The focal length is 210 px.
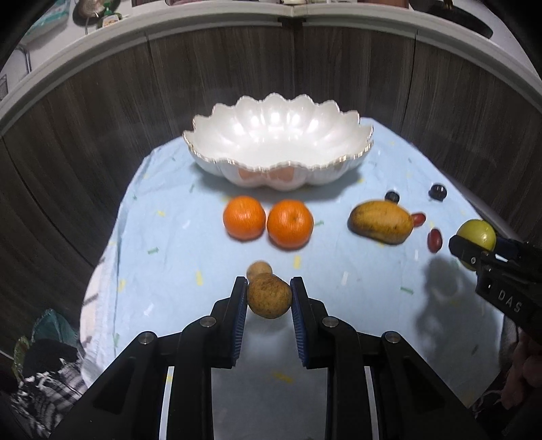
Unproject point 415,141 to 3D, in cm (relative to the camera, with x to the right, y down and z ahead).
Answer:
(37.5, -22.7, 39.8)

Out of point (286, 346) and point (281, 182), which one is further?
point (281, 182)

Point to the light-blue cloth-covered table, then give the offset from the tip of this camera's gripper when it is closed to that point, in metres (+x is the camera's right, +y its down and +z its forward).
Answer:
[163, 237], offset (-0.125, -0.026, 0.095)

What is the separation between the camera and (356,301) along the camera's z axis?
0.552ft

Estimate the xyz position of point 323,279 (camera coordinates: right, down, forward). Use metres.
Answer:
(0.051, 0.046, 0.186)

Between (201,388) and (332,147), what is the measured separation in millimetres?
358

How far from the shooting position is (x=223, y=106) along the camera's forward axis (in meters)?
0.340

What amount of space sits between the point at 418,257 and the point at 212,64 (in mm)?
575

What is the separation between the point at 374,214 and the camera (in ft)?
0.653

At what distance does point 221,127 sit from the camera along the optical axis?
1.110ft

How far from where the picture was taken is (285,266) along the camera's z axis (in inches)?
7.81

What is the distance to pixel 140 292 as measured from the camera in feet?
0.587

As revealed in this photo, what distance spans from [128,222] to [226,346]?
10.18 inches

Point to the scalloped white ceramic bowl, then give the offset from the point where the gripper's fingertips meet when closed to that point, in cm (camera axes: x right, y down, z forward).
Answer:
(278, 142), offset (1.8, -19.3, 22.3)

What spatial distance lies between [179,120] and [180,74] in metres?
0.121

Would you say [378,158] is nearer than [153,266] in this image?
No

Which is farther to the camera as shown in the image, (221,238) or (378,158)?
(378,158)

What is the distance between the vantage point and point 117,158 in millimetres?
373

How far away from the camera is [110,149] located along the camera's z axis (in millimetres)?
349
